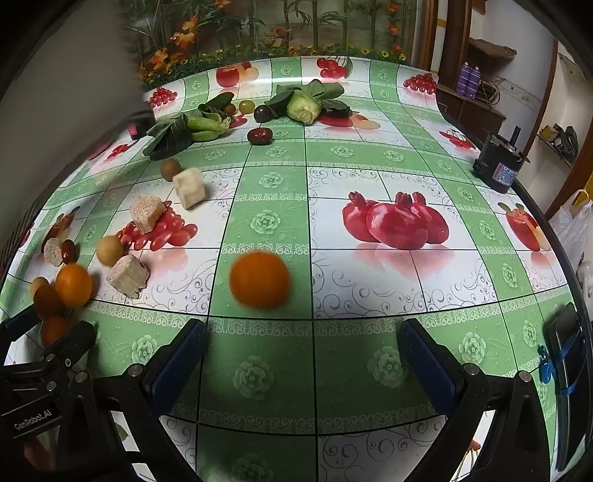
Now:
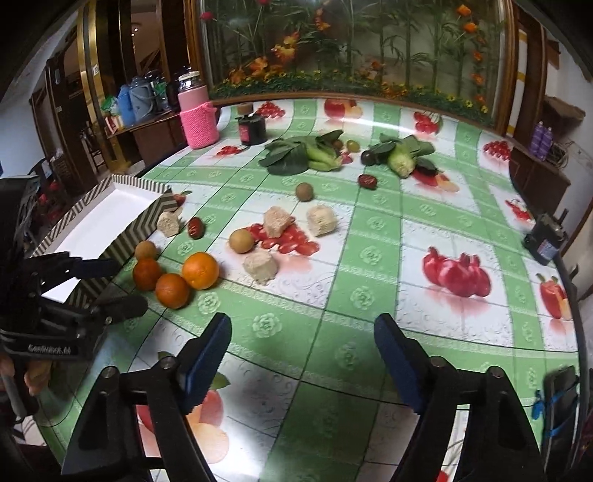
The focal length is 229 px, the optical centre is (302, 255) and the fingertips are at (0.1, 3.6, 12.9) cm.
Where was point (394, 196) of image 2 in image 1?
[297, 144]
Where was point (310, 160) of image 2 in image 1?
[193, 132]
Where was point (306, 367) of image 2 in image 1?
[199, 403]
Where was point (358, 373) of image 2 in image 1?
[274, 401]
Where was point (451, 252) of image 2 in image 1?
[383, 194]
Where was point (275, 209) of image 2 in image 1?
[143, 197]
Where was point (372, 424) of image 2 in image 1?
[315, 469]
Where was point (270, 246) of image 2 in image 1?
[142, 246]
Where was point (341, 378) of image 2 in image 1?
[250, 413]
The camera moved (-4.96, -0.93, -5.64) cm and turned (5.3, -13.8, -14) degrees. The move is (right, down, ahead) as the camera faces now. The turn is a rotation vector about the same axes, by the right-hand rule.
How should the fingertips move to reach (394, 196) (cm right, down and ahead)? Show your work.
Same point in image 1: (297, 144)
Lens distortion: too large to triangulate
Depth ≈ 28.4 cm
Right of the camera ≈ 12.5 cm
Down from the camera ≈ -8.0 cm
Offset = (right, down, depth) − fingertips = (12.5, -8.0, 28.4) − (0.1, 3.6, 12.9) = (12.4, -11.6, 15.5) cm
Would closing now pinch that exact spot? no
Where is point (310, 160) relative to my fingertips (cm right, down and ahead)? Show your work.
Same point in image 1: (193, 132)
Lens distortion: too large to triangulate
Depth ≈ 32.6 cm
Right of the camera ≈ 1.1 cm
Down from the camera ≈ -14.4 cm
Offset = (right, down, depth) − fingertips = (1.1, -14.4, 32.6) − (0.1, 3.6, 12.9) = (1.0, -18.0, 19.7) cm
Would closing now pinch that exact spot? no
